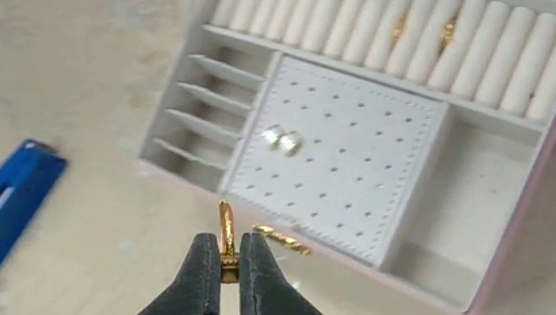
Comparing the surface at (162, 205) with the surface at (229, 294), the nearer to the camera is the surface at (229, 294).
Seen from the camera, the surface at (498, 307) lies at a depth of 36.2 cm.
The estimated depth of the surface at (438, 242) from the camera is 34.1 cm.
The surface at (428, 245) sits 34.2 cm from the camera.
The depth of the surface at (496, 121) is 31.7 cm.
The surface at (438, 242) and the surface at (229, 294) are 26.2 cm apart.
